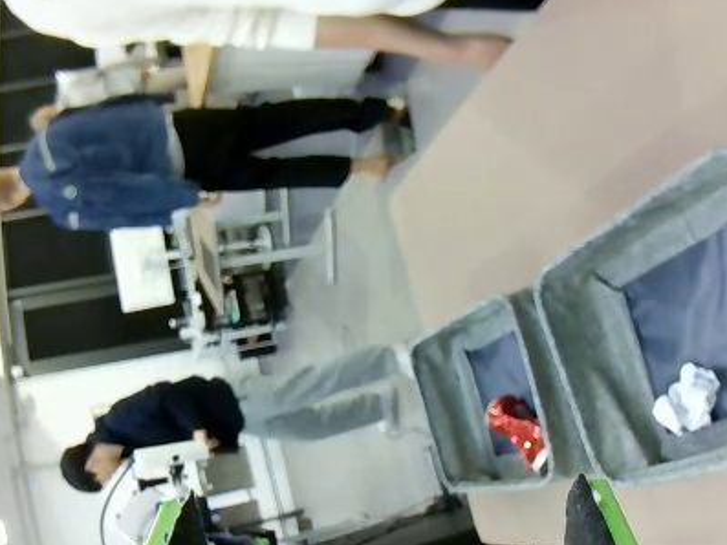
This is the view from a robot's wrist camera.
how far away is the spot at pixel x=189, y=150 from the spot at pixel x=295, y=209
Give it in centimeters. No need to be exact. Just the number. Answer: 206
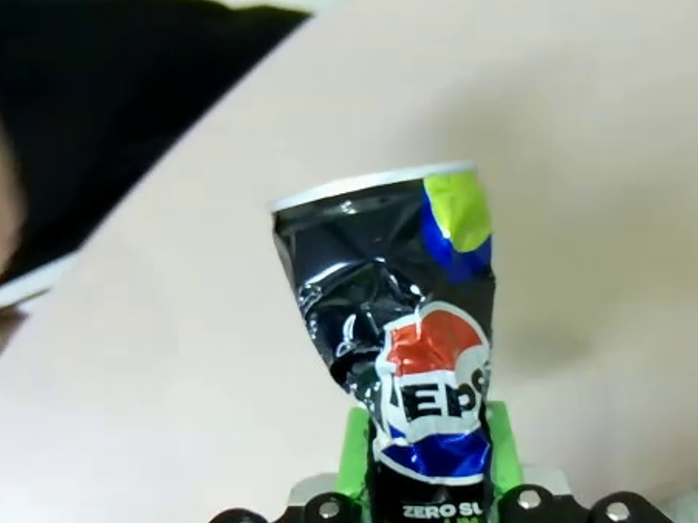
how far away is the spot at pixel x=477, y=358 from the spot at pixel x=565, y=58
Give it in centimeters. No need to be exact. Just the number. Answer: 13
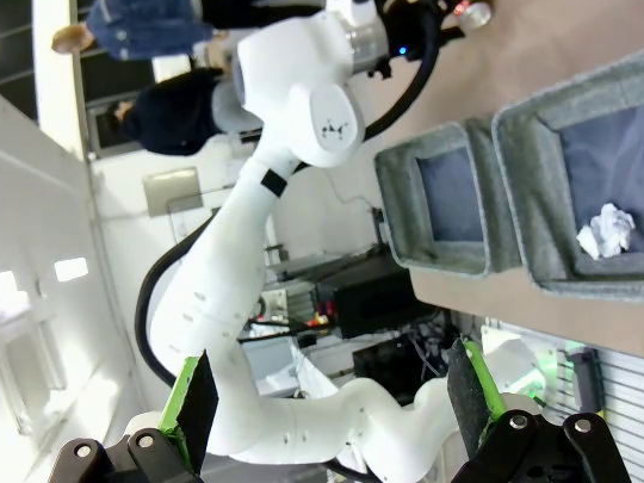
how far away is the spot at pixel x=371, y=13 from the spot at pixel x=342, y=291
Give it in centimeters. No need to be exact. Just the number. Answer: 155
